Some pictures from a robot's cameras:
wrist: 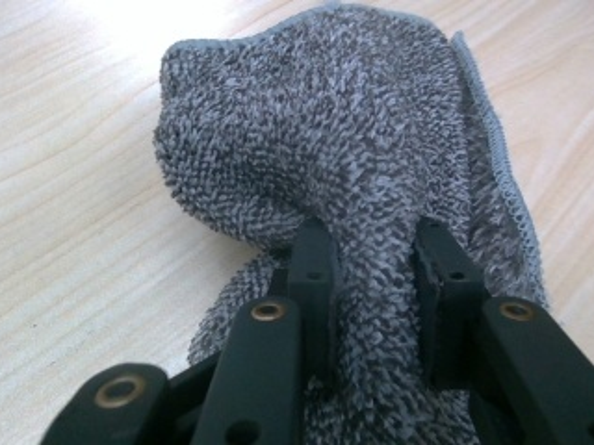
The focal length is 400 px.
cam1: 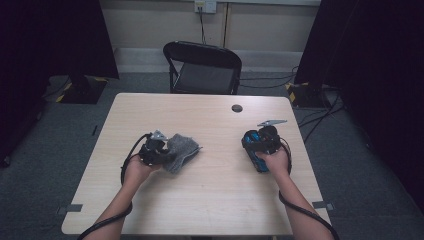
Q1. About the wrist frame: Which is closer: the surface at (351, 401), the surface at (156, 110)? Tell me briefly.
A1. The surface at (351, 401), by the look of it.

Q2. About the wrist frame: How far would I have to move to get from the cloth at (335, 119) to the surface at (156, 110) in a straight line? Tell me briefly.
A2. About 10.9 cm.

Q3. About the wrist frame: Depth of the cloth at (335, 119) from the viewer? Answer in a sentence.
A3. The depth is 8.9 cm.

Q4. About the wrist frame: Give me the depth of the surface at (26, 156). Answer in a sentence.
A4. The camera is 16.2 cm from the surface at (26, 156).

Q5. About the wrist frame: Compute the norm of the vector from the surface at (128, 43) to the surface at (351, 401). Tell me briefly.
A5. Roughly 18.1 cm in a straight line.

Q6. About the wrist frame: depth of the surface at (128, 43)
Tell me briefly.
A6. 18.7 cm, roughly.

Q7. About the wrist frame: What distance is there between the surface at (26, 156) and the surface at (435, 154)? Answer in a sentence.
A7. My estimate is 15.2 cm.

